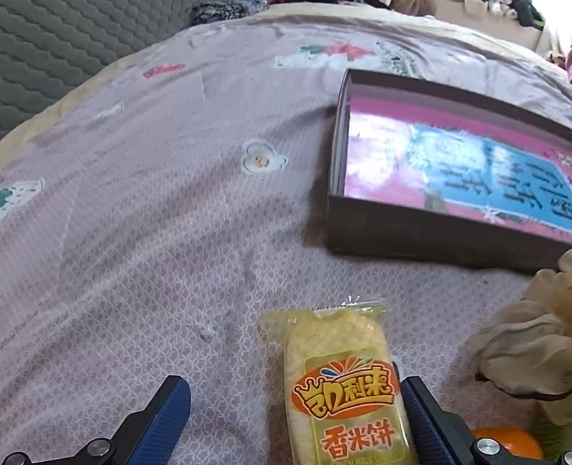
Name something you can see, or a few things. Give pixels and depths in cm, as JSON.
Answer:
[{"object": "yellow rice-cracker packet", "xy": [346, 423], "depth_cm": 8.7}]

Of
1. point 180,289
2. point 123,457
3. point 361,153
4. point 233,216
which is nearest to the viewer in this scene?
point 123,457

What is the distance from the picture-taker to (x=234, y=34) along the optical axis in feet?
1.867

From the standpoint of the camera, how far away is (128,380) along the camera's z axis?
0.370 feet

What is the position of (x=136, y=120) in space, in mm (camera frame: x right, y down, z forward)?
(-153, -123, 300)

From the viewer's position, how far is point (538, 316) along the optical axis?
0.322 feet

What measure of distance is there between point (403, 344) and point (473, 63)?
592mm

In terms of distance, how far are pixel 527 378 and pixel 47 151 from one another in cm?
41.8

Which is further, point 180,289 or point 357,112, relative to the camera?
point 357,112

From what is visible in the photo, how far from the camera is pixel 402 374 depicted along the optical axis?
11.9cm

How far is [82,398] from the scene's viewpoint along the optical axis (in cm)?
10.5

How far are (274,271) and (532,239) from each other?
14.0 centimetres

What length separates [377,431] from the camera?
0.083 metres

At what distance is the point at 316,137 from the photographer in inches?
9.83

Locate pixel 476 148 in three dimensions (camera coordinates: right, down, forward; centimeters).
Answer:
(16.9, -8.4, 25.2)

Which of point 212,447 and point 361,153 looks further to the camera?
point 361,153

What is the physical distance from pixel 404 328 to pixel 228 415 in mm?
85

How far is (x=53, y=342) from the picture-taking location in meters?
0.125
